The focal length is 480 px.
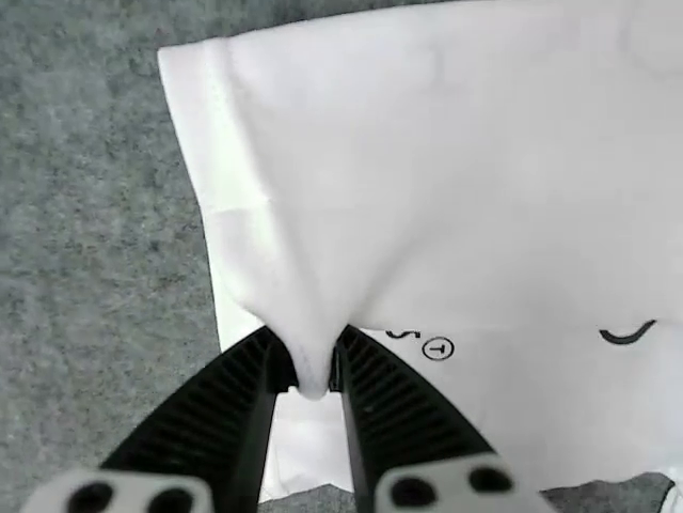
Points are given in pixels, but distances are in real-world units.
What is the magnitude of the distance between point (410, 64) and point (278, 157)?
0.05m

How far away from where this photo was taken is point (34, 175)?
172mm

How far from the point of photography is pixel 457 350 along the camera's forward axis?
168 millimetres

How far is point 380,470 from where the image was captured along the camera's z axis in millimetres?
81

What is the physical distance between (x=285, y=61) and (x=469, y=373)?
119mm

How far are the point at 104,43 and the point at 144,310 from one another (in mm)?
96

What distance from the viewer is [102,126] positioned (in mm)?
166

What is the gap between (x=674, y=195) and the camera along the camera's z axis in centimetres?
15.1

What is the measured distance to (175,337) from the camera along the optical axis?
19.4 centimetres

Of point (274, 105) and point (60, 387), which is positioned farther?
point (60, 387)

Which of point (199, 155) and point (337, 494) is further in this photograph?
point (337, 494)

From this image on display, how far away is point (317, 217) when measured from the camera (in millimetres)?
149

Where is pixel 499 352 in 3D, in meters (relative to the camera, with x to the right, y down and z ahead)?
(0.060, 0.035, 0.169)

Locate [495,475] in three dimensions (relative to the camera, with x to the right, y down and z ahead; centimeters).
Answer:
(2.6, 3.5, 7.6)

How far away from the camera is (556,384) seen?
0.563 feet

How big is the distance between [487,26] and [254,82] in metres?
0.07
